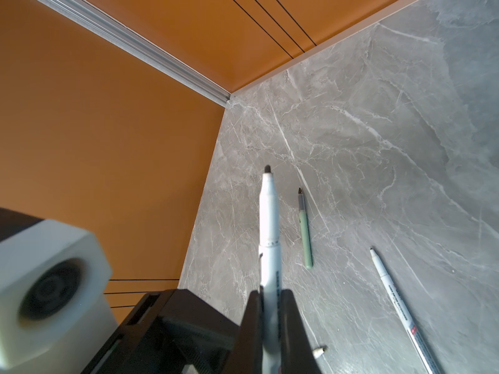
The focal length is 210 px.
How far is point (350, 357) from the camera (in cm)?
24.4
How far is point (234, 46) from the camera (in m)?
0.54
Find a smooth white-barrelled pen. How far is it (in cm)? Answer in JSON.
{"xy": [407, 321], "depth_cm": 20.5}
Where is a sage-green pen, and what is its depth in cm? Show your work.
Location: (303, 218)
Opposite edges: (299, 188), (309, 268)
Size in pixels = sqrt((309 - 299)^2 + (268 - 188)^2) = 81 px
Actual size: about 12.1 cm
Distance from the camera = focal length * actual size / size in pixels = 210 * 12.1 / 81 = 31.4 cm
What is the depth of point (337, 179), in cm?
31.5
